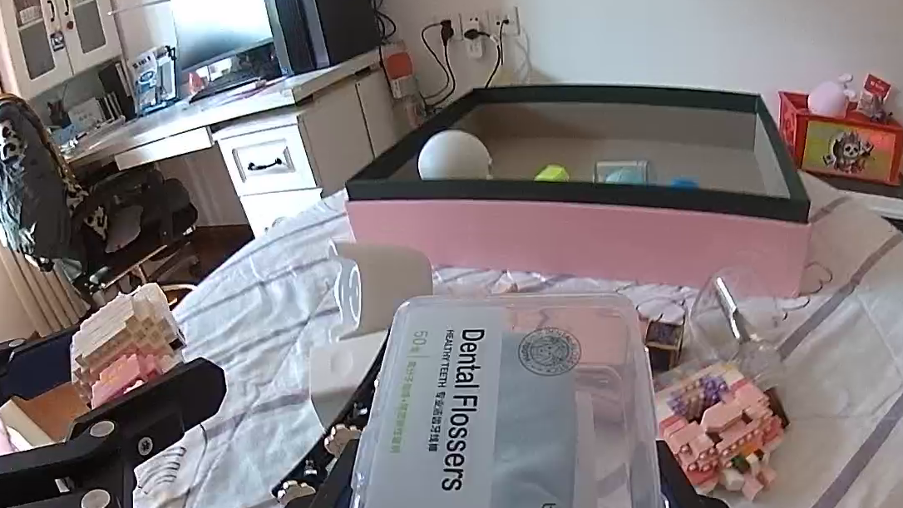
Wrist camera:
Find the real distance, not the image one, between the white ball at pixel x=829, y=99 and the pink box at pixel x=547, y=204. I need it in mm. roughly 1171 mm
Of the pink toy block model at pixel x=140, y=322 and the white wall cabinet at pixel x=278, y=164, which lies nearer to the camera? The pink toy block model, I think.
